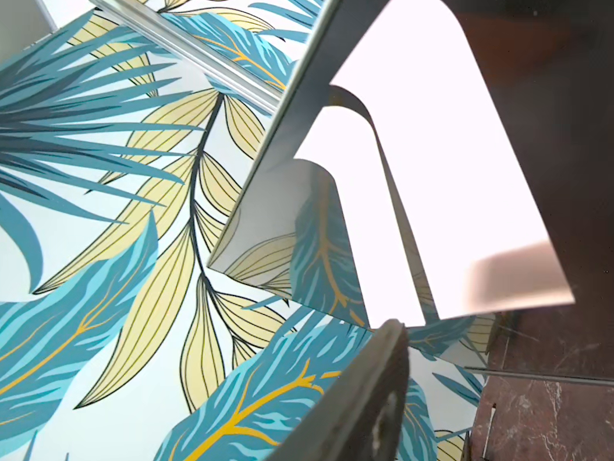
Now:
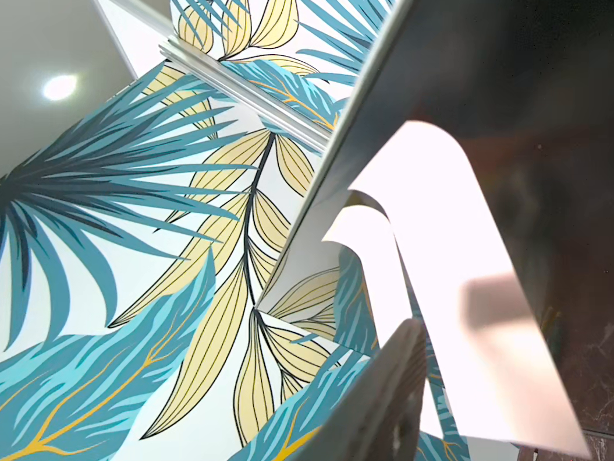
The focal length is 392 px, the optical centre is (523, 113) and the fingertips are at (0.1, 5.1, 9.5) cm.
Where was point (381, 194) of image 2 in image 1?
[366, 91]
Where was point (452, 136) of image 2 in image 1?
[449, 8]
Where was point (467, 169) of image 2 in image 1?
[465, 47]
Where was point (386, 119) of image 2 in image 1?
out of view
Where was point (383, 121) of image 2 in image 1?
out of view
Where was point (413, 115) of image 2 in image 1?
out of view
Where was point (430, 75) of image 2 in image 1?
out of view
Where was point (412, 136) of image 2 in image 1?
[406, 4]
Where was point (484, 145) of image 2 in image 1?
[481, 26]
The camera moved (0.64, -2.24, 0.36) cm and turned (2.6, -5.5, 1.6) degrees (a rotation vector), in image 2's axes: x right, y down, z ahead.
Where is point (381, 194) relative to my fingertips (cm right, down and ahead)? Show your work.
In image 1: (366, 91)
Lens distortion: small, but non-square pixels can throw off triangulation
Depth by eye ~ 11.8 cm
Right of the camera = (x - centre x) * depth / focal length = (381 - 523) * 11.8 / 392 = -4.3 cm
Down from the camera = (y - centre y) * depth / focal length = (194 - 113) * 11.8 / 392 = 2.4 cm
From the fingertips = (right, down, depth) - fingertips = (-4.3, 2.4, 11.8) - (0.1, 5.1, 9.5) = (-4.4, -2.7, 2.3) cm
Between the fingers? no
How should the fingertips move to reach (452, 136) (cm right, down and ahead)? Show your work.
In image 1: (449, 8)
Lens distortion: small, but non-square pixels can throw off triangulation
Depth by eye ~ 8.8 cm
Right of the camera = (x - centre x) * depth / focal length = (452 - 523) * 8.8 / 392 = -1.6 cm
Down from the camera = (y - centre y) * depth / focal length = (136 - 113) * 8.8 / 392 = 0.5 cm
From the fingertips = (right, down, depth) - fingertips = (-1.6, 0.5, 8.8) - (0.1, 5.1, 9.5) = (-1.7, -4.6, -0.7) cm
Between the fingers? no
